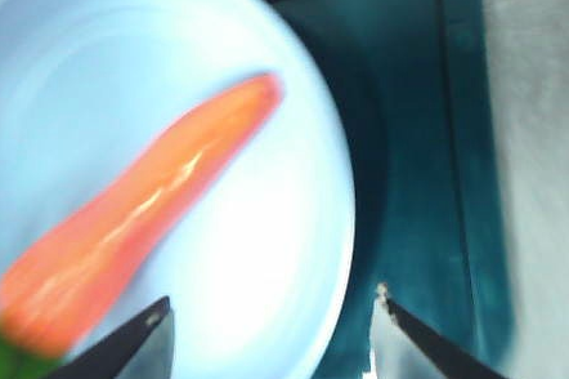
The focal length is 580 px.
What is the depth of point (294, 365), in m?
0.190
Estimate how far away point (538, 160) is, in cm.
18.4
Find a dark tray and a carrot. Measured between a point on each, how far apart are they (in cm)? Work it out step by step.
Dark tray: at (385, 10), depth ≈ 19.4 cm
Carrot: at (62, 285), depth ≈ 21.0 cm
Gap in the image plane ≈ 14.7 cm
Depth gap = 21.0 - 19.4 = 1.6 cm
Total distance = √(gap in the image plane² + depth gap²) = √(14.7² + 1.6²) = 14.8 cm
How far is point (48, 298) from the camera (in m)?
0.210
